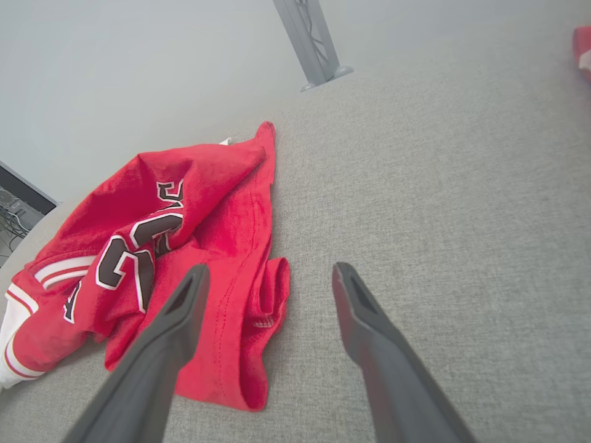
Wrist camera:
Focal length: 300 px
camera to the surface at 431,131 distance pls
0.218m
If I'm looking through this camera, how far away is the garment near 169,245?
0.225m
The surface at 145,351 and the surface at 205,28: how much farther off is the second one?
0.506m
